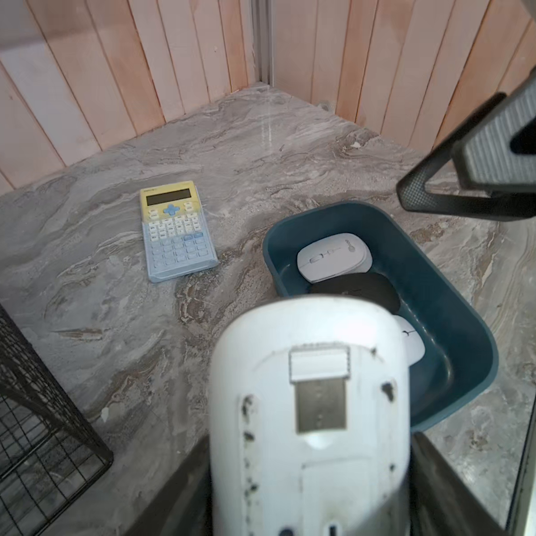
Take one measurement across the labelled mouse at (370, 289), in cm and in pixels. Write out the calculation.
Physical size ≈ 9.0 cm
Edges: (327, 279), (398, 297)
Size in pixels = √((398 − 327)² + (297 − 279)²) = 73 px
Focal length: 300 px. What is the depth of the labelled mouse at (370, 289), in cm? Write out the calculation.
Distance = focal length × physical size ÷ size in pixels = 300 × 9.0 ÷ 73 = 37.0 cm
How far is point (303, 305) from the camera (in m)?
0.07
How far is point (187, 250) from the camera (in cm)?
37.3
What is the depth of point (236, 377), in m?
0.07
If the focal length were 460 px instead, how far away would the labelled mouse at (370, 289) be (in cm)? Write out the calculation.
Distance = focal length × physical size ÷ size in pixels = 460 × 9.0 ÷ 73 = 56.7 cm
